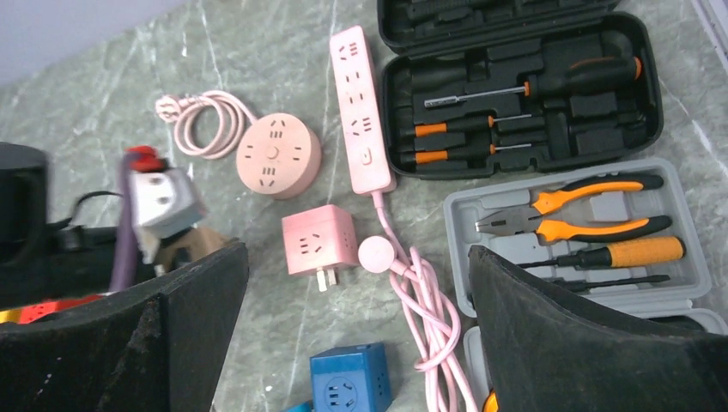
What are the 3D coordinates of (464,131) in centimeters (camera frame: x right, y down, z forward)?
(9.5, -7.4, 38.0)

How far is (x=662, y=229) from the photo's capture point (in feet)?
1.052

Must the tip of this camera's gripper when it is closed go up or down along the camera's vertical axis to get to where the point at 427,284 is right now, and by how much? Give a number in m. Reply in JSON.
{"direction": "down", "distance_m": 0.054}

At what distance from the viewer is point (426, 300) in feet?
1.099

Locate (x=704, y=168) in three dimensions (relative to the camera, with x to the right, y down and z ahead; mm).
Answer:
(300, -32, 331)

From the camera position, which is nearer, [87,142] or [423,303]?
[423,303]

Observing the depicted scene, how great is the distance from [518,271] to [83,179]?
2.195 ft

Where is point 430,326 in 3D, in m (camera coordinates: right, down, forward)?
(0.054, 0.110, 0.336)

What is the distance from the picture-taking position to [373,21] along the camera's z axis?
0.468 m

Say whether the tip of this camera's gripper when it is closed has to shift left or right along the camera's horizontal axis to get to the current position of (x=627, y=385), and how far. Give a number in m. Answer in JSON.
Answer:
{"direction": "right", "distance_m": 0.045}

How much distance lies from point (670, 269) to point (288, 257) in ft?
1.124

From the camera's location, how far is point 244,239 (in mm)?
460

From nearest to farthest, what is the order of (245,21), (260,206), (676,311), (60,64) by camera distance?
(676,311)
(260,206)
(245,21)
(60,64)

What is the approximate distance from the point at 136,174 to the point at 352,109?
0.225 metres

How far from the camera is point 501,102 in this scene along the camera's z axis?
0.373m

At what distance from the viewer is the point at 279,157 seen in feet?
1.423

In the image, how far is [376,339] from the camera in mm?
388

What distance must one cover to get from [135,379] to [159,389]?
1.1 cm

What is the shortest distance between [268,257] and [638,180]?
0.387 metres

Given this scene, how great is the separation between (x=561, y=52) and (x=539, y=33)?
0.098 ft

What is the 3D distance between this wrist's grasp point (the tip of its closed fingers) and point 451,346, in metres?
0.215

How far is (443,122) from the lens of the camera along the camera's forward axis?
1.271 ft

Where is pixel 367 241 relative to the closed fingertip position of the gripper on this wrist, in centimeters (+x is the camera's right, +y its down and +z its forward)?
(0.3, 1.8, 22.0)

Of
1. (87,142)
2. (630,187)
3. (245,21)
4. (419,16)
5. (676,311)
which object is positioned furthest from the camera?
(87,142)

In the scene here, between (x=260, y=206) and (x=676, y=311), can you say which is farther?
(x=260, y=206)

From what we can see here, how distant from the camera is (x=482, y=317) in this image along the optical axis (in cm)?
12.8

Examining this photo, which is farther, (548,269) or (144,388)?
(548,269)
